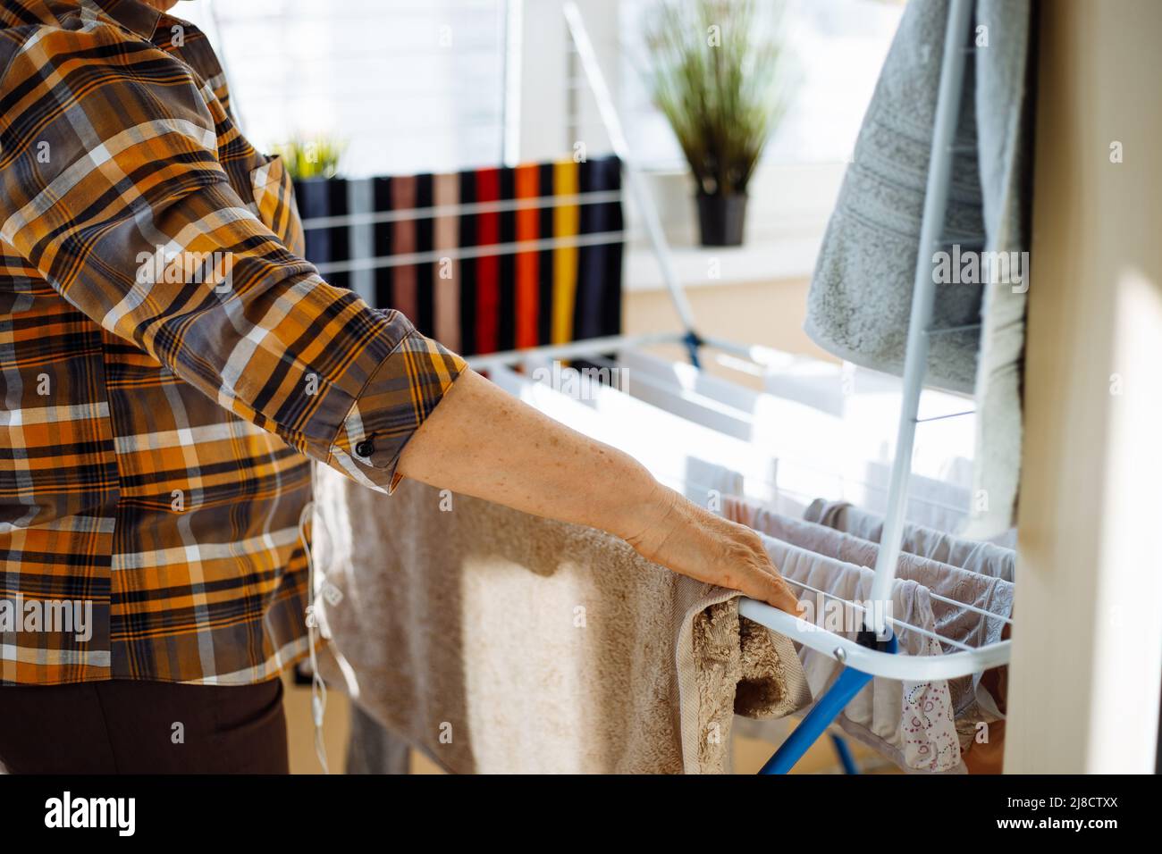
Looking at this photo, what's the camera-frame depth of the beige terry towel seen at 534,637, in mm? 1542 mm.
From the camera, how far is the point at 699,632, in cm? 135.7 cm.
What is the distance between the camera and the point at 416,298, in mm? 2123 mm.
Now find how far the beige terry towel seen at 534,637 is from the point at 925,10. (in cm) 62.6 cm.
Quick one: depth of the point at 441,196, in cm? 210.8 cm.
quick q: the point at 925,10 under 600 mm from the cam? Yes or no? No.
